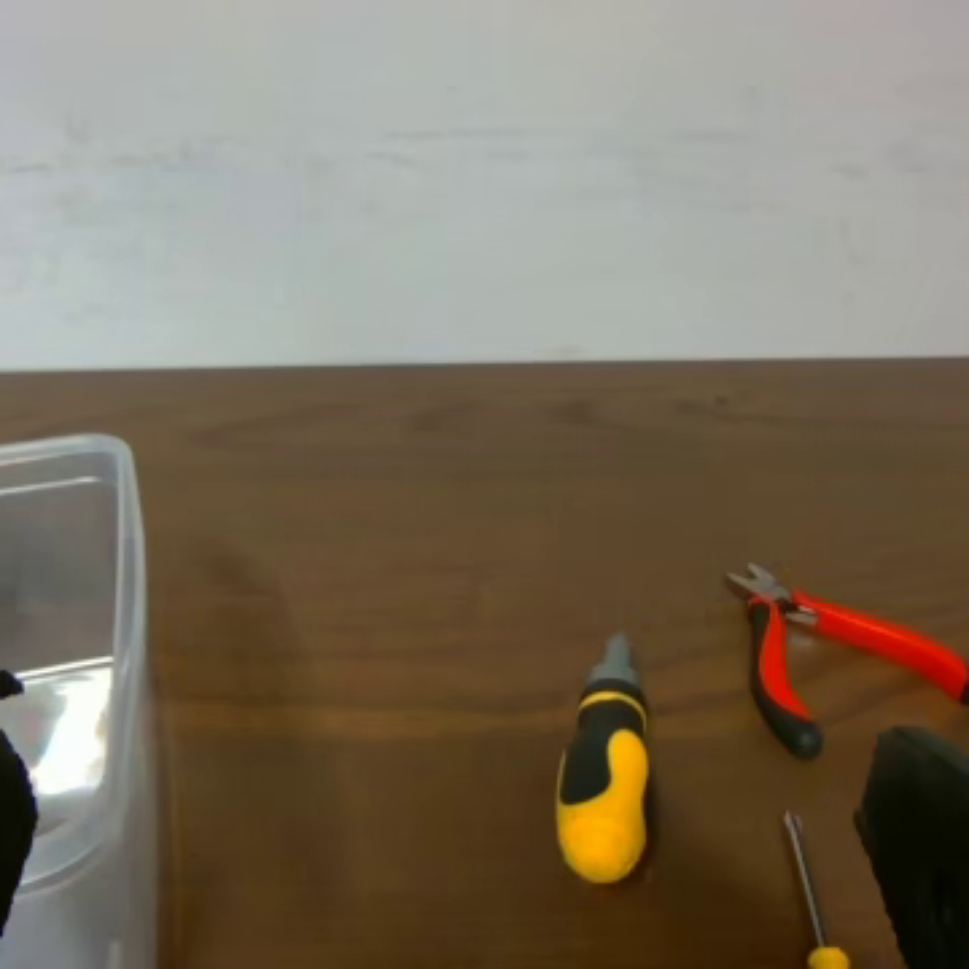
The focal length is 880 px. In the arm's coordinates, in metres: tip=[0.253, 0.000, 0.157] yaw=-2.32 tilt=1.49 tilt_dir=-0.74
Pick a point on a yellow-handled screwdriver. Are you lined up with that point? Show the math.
Yellow-handled screwdriver: pixel (604, 763)
Spot straight below the gripper: below the picture
Gap right in the picture ≈ 0.046 m
Gap up in the picture ≈ 0.131 m
Picture right, in the arm's axes = (cos(yaw), sin(yaw)) = (cos(-2.32), sin(-2.32)) = (-0.681, -0.732)
Picture up, in the arm's axes = (-sin(yaw), cos(yaw)) = (0.732, -0.681)
Move = gap right × picture right + gap up × picture up = 0.046 × (-0.681, -0.732) + 0.131 × (0.732, -0.681) = (0.065, -0.123) m
Target = tip + move = (0.253, 0.000) + (0.065, -0.123) = (0.318, -0.123) m
Distance to move = √(0.065² + (-0.123)²) = 0.139 m
Lined up (within 0.02 m)? 0.139 ≥ 0.02, so no
